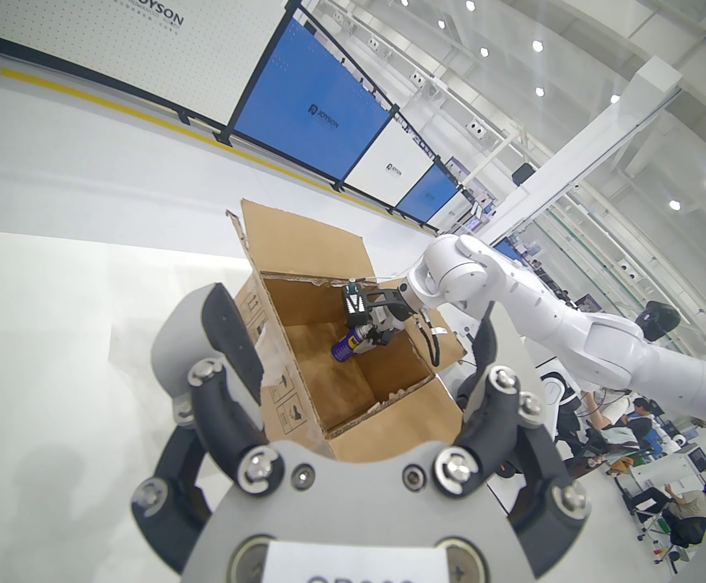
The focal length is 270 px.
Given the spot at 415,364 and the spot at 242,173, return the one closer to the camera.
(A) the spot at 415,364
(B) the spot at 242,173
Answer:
(A) the spot at 415,364
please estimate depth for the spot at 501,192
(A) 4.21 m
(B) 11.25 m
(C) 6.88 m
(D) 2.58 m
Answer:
(C) 6.88 m
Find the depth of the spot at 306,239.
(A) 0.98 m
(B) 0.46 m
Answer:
(B) 0.46 m
